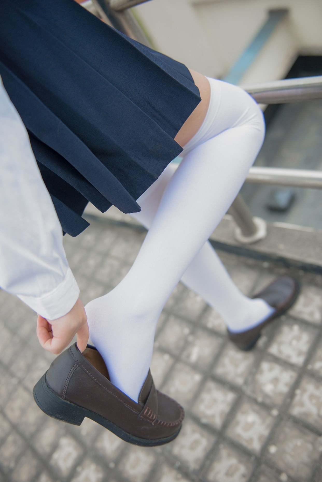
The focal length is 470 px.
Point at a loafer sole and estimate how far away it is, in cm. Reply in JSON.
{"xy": [80, 412], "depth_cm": 70.8}
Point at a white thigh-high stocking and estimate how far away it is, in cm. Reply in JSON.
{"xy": [177, 232], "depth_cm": 68.9}
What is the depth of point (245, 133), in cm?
75.6
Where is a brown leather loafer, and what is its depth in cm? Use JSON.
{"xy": [105, 401], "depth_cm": 69.8}
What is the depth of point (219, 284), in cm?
95.4
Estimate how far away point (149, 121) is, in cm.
65.1
